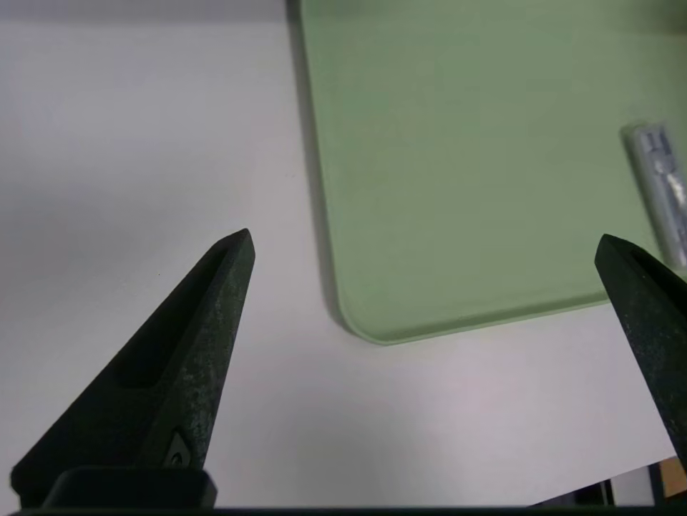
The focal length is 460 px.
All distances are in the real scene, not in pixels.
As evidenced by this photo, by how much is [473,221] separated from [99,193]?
24.3 cm

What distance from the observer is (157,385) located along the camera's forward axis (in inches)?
3.00

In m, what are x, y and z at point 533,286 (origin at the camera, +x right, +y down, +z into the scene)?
(0.145, 0.022, 0.339)

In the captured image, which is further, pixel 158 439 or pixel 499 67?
pixel 499 67

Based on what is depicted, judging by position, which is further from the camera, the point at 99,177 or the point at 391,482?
the point at 391,482

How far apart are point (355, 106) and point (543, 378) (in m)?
0.244

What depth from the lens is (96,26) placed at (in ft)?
0.947

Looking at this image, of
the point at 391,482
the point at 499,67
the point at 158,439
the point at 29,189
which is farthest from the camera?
the point at 499,67

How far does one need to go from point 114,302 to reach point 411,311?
0.183 meters

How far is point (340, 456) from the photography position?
0.993 feet

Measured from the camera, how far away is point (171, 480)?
6.1 centimetres

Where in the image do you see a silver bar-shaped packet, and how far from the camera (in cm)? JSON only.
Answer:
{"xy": [668, 193], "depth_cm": 35.8}

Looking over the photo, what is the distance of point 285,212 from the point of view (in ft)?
1.002

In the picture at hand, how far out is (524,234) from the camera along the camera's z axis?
1.115 feet

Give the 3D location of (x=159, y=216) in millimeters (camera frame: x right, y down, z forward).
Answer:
(-110, -25, 289)

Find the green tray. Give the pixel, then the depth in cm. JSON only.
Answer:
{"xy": [474, 144], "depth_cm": 33.6}

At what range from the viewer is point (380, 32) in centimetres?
32.5

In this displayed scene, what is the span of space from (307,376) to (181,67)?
21.0 cm

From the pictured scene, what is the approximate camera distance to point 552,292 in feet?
1.121
